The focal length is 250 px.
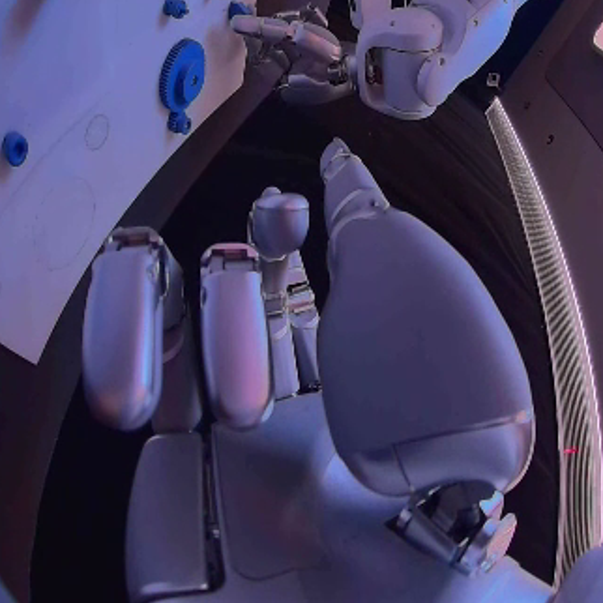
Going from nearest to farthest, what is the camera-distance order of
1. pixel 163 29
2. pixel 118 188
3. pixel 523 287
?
pixel 163 29 → pixel 118 188 → pixel 523 287

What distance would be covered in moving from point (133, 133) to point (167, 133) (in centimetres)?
5.8

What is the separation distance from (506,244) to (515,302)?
12.72 inches

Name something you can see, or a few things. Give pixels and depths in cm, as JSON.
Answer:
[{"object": "gear", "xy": [180, 73], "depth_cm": 18.2}]

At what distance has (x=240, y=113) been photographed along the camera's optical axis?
15.89 inches

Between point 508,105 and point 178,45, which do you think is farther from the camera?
point 508,105

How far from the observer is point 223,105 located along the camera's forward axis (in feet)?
1.082

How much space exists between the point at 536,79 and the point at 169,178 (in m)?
3.015

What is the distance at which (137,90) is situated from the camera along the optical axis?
0.522 feet

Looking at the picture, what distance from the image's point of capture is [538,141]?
124.1 centimetres

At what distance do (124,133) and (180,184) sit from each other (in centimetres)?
16.2

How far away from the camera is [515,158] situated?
146.2cm

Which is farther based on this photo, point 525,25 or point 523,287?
point 525,25

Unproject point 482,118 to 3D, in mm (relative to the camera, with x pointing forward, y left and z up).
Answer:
(1843, -1837, 1450)

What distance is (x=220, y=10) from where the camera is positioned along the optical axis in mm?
187

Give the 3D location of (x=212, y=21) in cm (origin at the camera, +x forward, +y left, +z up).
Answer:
(19.0, 10.5, 22.6)

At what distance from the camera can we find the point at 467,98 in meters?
1.927

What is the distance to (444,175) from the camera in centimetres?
107.3
